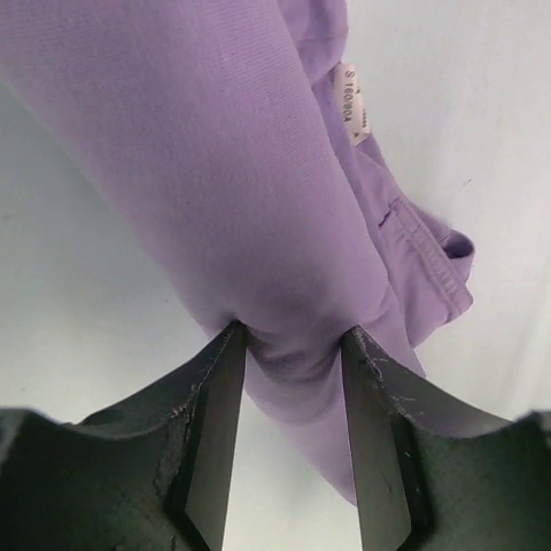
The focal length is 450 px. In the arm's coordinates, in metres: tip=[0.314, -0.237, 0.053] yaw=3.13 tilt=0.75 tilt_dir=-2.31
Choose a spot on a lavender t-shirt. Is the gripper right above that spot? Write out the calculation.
Lavender t-shirt: pixel (214, 150)
Where the gripper would land: (288, 332)
Offset right in the picture ≈ -0.022 m
Offset up in the picture ≈ 0.060 m
Picture right, in the arm's axes = (cos(yaw), sin(yaw)) = (cos(3.13), sin(3.13)) = (-1.000, 0.012)
Picture up, in the arm's axes = (-sin(yaw), cos(yaw)) = (-0.012, -1.000)
Move = offset right * picture right + offset up * picture up = -0.022 * (-1.000, 0.012) + 0.060 * (-0.012, -1.000) = (0.021, -0.060) m
New position = tip + move = (0.314, -0.237) + (0.021, -0.060) = (0.335, -0.297) m
Distance to move = sqrt(0.021^2 + (-0.060)^2) = 0.064 m
Lined up (within 0.02 m)? 0.064 >= 0.02, so no
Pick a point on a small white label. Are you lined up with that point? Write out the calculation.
Small white label: pixel (348, 102)
Where the gripper would land: (288, 332)
Offset right in the picture ≈ 0.056 m
Offset up in the picture ≈ 0.074 m
Picture right, in the arm's axes = (cos(yaw), sin(yaw)) = (cos(3.13), sin(3.13)) = (-1.000, 0.012)
Picture up, in the arm's axes = (-sin(yaw), cos(yaw)) = (-0.012, -1.000)
Move = offset right * picture right + offset up * picture up = 0.056 * (-1.000, 0.012) + 0.074 * (-0.012, -1.000) = (-0.057, -0.073) m
New position = tip + move = (0.314, -0.237) + (-0.057, -0.073) = (0.257, -0.310) m
Distance to move = sqrt((-0.057)^2 + (-0.073)^2) = 0.093 m
Lined up (within 0.02 m)? 0.093 >= 0.02, so no
